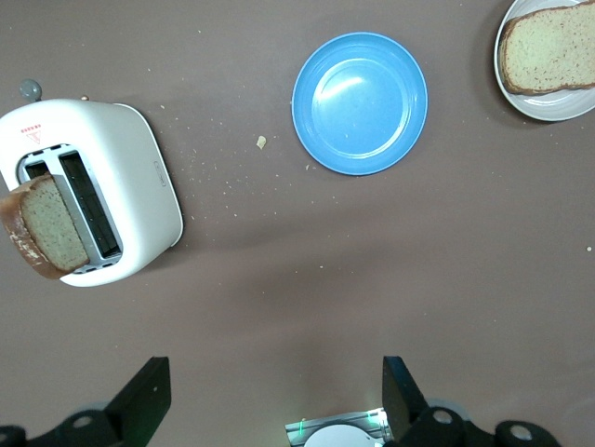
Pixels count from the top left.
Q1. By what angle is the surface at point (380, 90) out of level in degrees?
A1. 3

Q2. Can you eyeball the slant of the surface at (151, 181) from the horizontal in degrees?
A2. 90

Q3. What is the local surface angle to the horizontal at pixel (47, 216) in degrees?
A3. 86

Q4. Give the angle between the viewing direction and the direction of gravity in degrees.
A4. 14

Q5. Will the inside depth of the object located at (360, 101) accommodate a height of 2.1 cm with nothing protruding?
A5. no

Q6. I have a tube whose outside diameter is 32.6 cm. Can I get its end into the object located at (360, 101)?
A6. no

